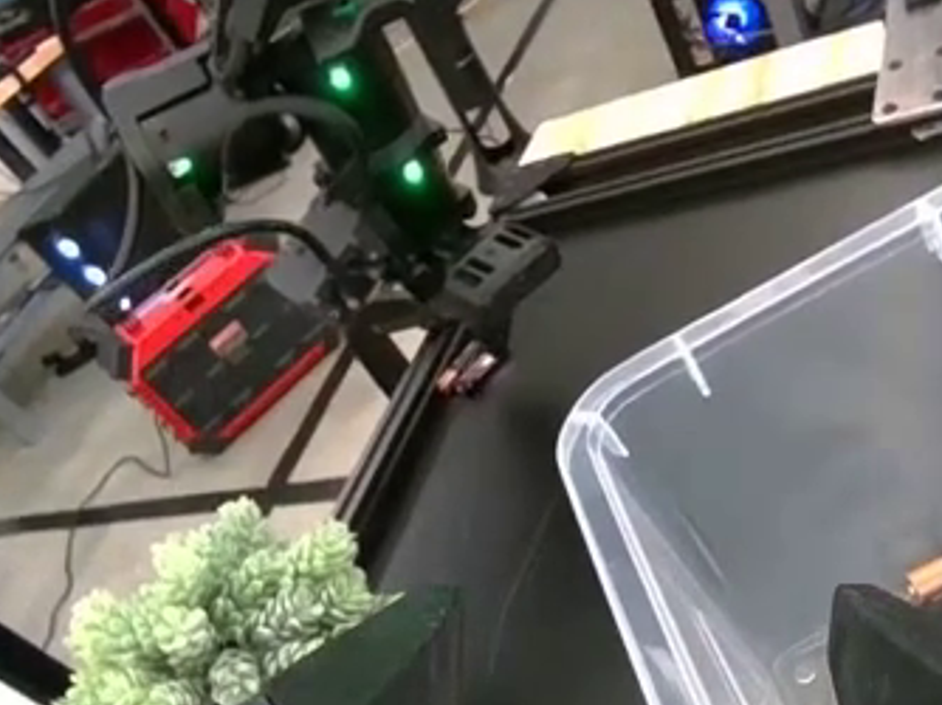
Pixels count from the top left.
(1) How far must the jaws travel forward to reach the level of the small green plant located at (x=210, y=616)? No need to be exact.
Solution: about 21 cm
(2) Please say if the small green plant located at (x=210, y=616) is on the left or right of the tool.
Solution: left
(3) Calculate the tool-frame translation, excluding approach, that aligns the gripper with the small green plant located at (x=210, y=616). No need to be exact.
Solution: left 15 cm, then down 12 cm
